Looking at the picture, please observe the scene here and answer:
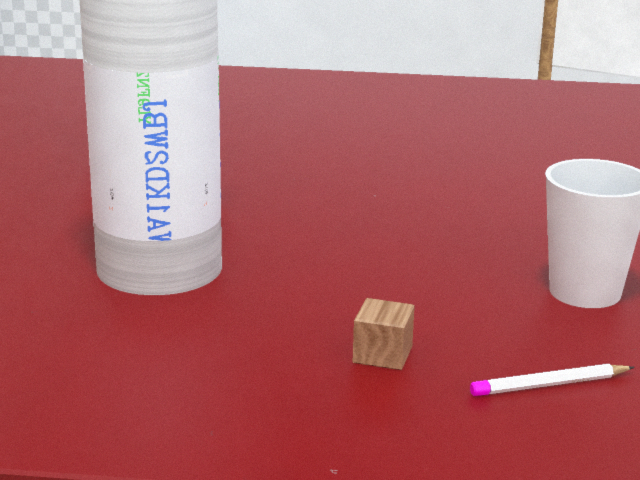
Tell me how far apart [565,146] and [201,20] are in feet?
1.500

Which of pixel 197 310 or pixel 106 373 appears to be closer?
pixel 106 373

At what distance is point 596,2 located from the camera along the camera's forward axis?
2475 mm

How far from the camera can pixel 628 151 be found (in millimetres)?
1106

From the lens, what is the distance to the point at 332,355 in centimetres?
75.9

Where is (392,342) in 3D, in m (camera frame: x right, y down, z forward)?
(0.043, 0.061, 0.737)

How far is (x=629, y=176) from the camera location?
2.722 feet

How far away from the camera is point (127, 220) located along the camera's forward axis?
810 mm

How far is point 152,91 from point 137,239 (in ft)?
0.338

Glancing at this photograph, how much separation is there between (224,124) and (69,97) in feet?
0.576

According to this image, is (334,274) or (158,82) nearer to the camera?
(158,82)

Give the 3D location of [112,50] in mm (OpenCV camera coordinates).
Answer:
(-129, -118, 765)

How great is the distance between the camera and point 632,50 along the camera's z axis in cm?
248.0

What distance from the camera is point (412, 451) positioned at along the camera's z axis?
66.5 centimetres

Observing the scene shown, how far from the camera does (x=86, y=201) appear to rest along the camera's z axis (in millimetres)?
978

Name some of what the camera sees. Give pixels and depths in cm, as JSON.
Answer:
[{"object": "block", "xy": [383, 333], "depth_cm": 73.6}, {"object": "cup", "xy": [591, 229], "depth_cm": 79.3}]

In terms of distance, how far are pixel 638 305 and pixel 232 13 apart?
3.336 meters

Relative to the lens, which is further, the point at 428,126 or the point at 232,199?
the point at 428,126
